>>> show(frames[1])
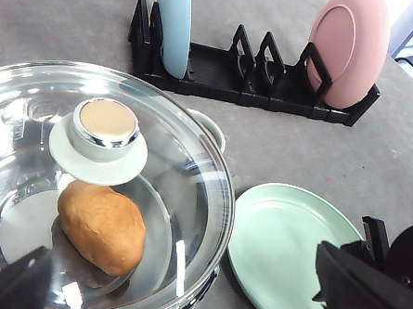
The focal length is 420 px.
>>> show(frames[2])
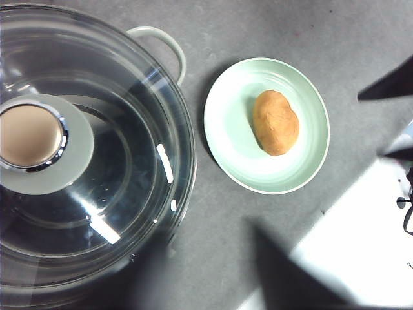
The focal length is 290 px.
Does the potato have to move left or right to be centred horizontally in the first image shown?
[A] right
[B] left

A

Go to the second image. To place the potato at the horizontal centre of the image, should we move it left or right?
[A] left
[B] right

A

